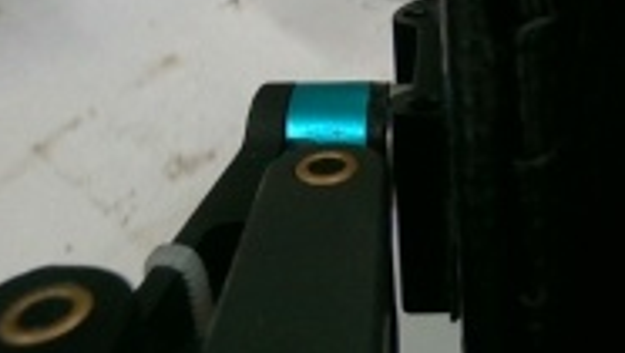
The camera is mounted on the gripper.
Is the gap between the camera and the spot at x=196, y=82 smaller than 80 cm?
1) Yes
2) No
1)
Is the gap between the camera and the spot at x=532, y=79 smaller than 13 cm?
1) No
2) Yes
2)
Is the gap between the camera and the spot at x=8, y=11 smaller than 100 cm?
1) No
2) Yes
2)
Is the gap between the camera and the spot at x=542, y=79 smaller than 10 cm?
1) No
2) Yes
2)
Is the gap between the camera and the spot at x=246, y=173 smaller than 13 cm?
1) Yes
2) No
1)
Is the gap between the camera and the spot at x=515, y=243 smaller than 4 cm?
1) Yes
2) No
2)
